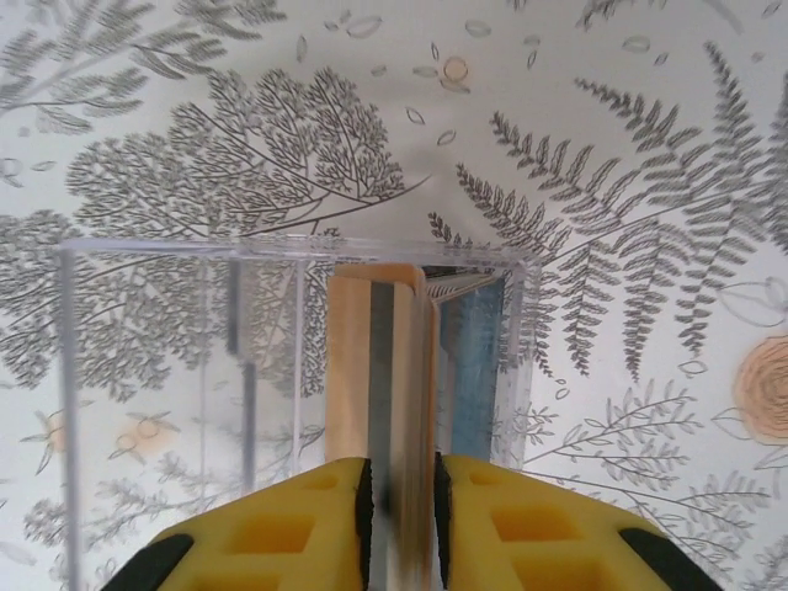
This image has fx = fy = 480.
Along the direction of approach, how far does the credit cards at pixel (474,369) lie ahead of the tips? 2.7 inches
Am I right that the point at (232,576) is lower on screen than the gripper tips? Yep
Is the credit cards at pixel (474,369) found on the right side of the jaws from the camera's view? Yep
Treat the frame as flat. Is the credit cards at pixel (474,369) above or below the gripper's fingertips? Above
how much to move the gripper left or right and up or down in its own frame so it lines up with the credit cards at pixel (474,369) 1.0 inches right, 0.8 inches down
